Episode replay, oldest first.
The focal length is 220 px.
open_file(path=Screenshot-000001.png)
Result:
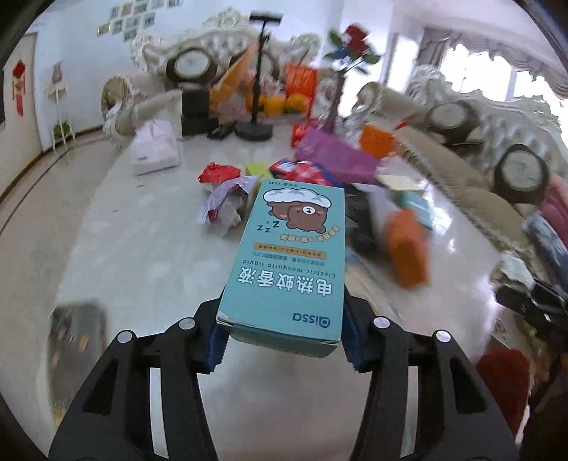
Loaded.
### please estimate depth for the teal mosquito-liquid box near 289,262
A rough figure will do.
Its depth is about 9 centimetres.

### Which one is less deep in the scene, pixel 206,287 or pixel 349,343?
Pixel 349,343 is the nearer one.

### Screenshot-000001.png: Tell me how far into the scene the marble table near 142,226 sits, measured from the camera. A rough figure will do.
About 24 centimetres from the camera.

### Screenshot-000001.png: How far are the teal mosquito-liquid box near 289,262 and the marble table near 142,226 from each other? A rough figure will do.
That's roughly 24 centimetres.

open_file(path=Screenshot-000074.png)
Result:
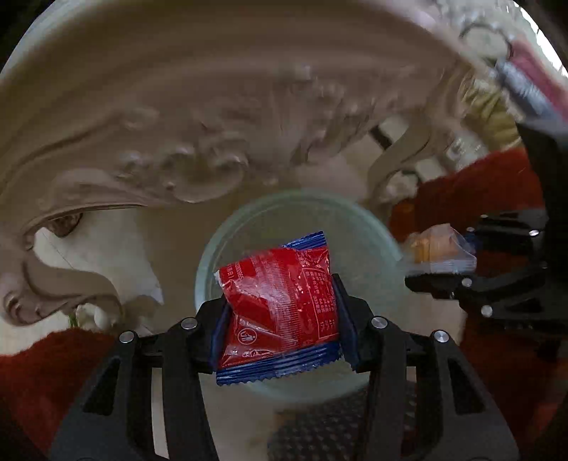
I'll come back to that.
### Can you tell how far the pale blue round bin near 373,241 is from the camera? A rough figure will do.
27 centimetres, roughly.

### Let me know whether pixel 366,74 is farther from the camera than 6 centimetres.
Yes.

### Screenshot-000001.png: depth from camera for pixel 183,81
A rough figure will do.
Roughly 131 centimetres from the viewpoint.

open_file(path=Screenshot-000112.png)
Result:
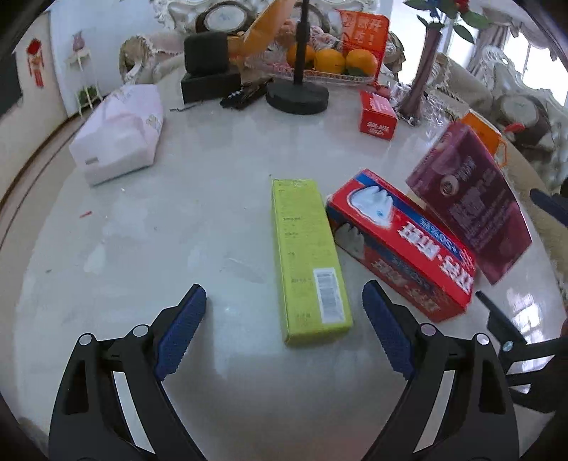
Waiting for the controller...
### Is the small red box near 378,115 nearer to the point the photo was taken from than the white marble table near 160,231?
No.

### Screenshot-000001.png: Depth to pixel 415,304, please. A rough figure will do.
20 centimetres, roughly.

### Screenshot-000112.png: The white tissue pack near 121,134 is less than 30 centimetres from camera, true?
Yes.

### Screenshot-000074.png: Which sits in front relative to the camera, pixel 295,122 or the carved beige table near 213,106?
The carved beige table near 213,106 sits closer.

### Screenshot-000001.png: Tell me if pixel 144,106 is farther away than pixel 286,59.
No.

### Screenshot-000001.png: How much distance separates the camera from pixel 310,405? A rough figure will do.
13 centimetres.

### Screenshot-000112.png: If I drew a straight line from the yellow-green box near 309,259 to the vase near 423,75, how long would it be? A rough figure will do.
They're about 39 centimetres apart.

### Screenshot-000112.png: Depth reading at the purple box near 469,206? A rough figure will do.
Maybe 10 centimetres.

